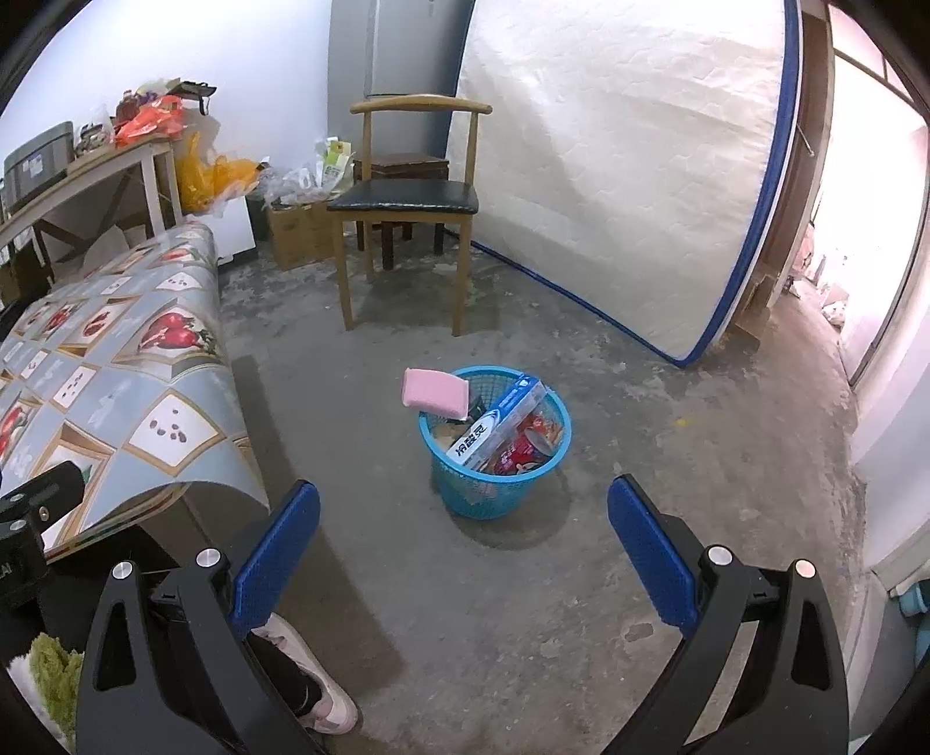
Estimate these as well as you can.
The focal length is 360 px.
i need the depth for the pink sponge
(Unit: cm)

57.8

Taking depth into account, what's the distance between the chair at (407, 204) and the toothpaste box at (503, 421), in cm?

60.7

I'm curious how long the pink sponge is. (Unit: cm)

11.2

